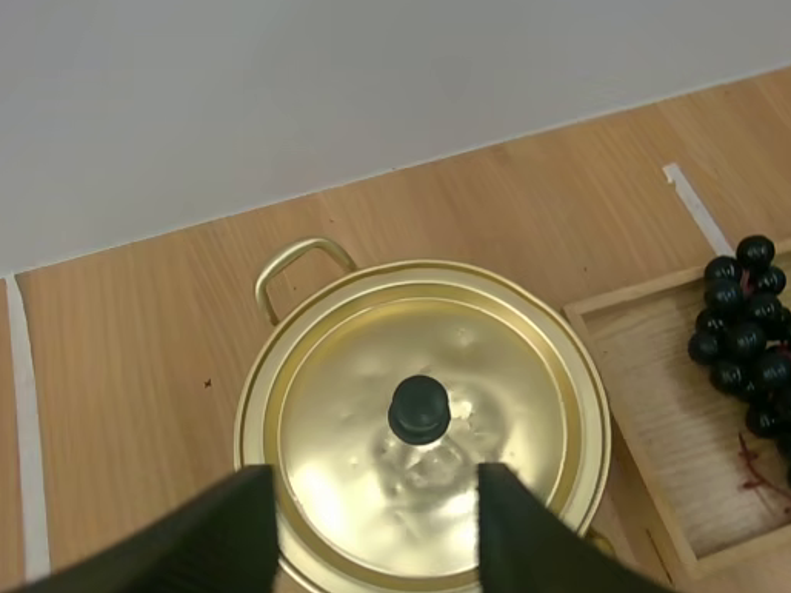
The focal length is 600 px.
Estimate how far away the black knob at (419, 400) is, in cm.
26.5
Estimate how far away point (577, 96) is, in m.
0.425
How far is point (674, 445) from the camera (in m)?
0.337
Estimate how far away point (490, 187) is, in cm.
42.4
